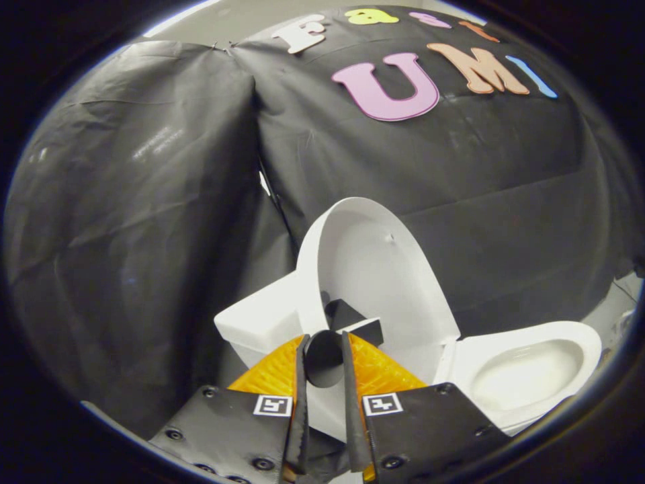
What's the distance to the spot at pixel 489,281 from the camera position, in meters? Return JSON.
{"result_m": 0.507}
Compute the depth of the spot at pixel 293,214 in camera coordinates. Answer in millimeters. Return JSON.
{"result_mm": 638}
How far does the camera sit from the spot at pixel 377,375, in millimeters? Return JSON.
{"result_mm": 84}
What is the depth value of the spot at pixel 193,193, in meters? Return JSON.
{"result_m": 0.406}
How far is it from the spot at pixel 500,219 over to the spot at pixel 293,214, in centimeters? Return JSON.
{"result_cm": 60.7}
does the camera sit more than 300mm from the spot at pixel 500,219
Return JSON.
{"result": true}
